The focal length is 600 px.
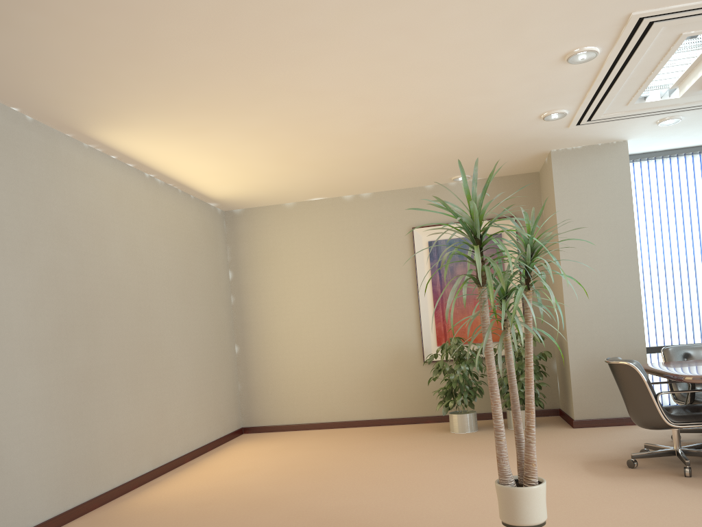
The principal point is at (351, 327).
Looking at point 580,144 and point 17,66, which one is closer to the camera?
point 17,66

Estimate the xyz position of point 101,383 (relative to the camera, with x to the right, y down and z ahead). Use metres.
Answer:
(-2.11, 0.47, 5.11)

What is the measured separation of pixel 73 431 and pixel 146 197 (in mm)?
2576

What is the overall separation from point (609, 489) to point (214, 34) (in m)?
3.90

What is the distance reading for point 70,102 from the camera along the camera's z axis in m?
4.31

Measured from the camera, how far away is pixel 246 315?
26.9 feet

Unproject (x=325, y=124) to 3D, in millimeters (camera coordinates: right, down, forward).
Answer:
(-221, -1748, 5202)

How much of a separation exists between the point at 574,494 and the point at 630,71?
3163 mm

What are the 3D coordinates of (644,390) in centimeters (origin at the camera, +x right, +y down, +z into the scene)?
(216, 46, 447)

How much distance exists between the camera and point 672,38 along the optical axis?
4.11 m

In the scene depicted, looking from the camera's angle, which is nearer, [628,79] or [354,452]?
[628,79]

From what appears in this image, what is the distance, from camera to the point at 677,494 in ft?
13.0

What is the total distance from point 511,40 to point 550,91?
3.65 feet

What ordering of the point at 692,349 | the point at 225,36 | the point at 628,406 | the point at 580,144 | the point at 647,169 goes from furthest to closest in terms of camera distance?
the point at 647,169, the point at 580,144, the point at 692,349, the point at 628,406, the point at 225,36

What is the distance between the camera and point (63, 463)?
4547 mm

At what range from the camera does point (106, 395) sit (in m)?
5.17

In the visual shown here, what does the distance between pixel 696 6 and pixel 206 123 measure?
3532mm

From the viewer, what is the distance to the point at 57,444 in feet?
14.8

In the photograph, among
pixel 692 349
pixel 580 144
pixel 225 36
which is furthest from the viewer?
pixel 580 144

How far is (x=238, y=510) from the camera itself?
14.7 ft

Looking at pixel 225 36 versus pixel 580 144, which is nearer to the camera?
pixel 225 36

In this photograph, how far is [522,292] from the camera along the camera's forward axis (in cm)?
287

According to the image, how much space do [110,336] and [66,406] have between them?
844 mm
